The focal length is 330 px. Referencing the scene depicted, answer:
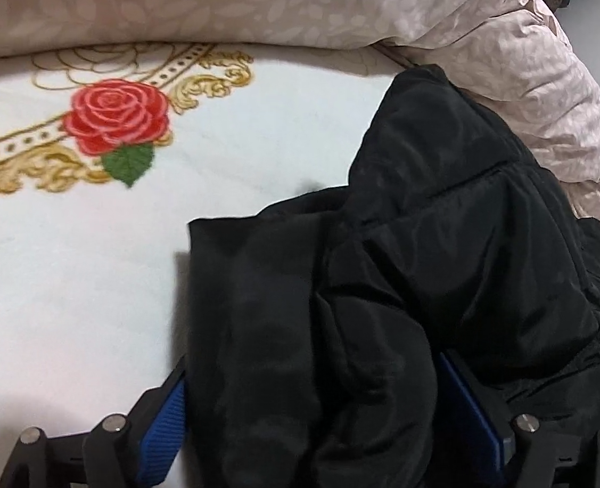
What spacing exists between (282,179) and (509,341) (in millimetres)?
135

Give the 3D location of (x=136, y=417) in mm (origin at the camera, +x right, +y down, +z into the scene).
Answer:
(-45, 46, 72)

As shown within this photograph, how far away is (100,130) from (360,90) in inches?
8.95

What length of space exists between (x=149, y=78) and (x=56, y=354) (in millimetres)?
166

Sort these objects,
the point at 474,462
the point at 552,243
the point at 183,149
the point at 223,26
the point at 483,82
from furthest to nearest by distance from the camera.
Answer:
the point at 483,82 > the point at 223,26 > the point at 183,149 > the point at 552,243 > the point at 474,462

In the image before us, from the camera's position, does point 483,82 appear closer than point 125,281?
No

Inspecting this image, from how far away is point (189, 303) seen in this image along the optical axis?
10.1 centimetres

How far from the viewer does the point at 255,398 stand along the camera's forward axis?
0.084 meters

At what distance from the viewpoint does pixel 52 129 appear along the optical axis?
0.124 meters

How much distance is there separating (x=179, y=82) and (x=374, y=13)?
17.8 cm

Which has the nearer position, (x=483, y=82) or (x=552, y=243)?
(x=552, y=243)

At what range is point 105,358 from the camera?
3.72 inches

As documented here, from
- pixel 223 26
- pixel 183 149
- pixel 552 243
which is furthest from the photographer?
pixel 223 26

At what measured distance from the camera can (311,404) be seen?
0.083 metres

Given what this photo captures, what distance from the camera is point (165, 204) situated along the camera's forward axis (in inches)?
5.36

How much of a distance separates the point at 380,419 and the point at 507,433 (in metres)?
0.034

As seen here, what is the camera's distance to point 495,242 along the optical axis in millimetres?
94

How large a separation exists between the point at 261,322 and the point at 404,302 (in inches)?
1.64

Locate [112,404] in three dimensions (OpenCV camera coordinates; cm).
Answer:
(-6.4, 5.2, 8.8)

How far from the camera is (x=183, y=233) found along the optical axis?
0.439ft

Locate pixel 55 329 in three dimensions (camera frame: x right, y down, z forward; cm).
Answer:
(-8.7, 2.8, 8.9)

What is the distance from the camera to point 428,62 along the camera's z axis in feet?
1.271
